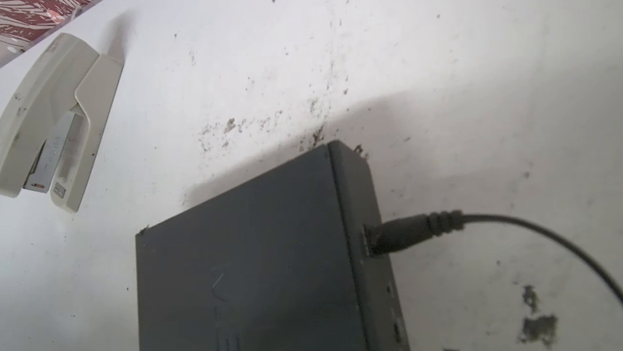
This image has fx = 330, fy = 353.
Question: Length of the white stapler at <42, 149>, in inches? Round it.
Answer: 4 inches

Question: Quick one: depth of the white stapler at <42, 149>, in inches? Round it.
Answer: 8 inches

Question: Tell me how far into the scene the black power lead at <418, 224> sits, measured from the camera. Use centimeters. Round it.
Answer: 10 centimeters

